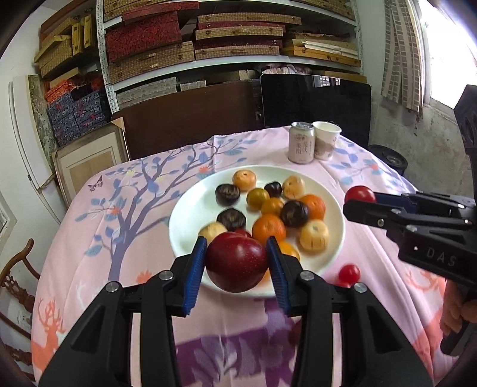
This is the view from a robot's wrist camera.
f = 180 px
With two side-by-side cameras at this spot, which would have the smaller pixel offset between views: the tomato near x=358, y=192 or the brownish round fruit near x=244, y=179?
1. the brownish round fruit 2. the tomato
1. the brownish round fruit
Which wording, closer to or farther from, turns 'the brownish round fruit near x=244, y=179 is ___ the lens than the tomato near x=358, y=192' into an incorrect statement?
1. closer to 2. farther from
1. closer to
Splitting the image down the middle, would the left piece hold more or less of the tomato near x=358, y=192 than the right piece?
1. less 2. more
1. less
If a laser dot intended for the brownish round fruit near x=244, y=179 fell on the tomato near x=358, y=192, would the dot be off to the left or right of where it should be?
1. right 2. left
1. right
